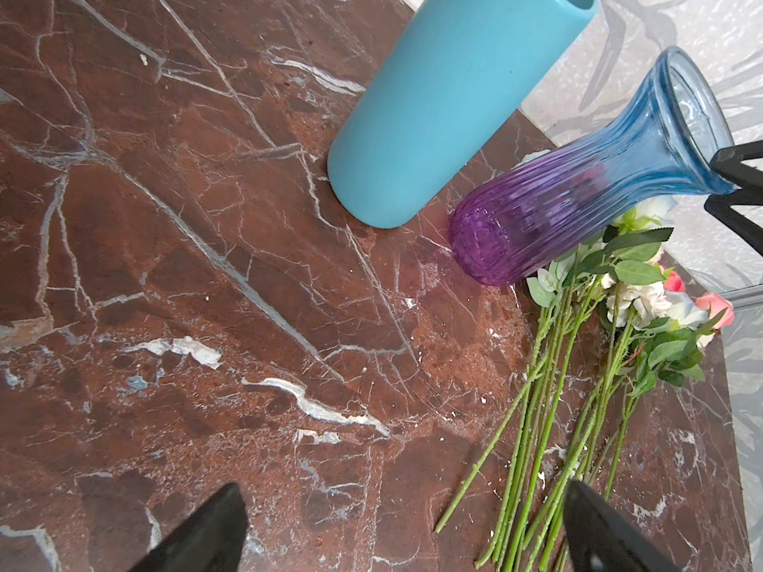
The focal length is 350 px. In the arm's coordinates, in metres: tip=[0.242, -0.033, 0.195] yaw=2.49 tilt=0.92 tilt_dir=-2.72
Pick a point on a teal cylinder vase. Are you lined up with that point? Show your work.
Teal cylinder vase: at (480, 45)
Going straight down, the gripper lands at: (258, 454)
Error right in the picture ≈ 0.056 m
Error up in the picture ≈ 0.200 m
Picture right, in the arm's axes = (cos(yaw), sin(yaw)) = (cos(2.49), sin(2.49)) = (-0.795, 0.606)
Picture up, in the arm's axes = (-sin(yaw), cos(yaw)) = (-0.606, -0.795)
Move = error right · picture right + error up · picture up = 0.056 · (-0.795, 0.606) + 0.200 · (-0.606, -0.795) = (-0.166, -0.125) m
Target = tip + move = (0.242, -0.033) + (-0.166, -0.125) = (0.076, -0.158) m
Distance to move = √((-0.166)² + (-0.125)²) = 0.208 m
Lined up (within 0.02 m)? 0.208 ≥ 0.02, so no
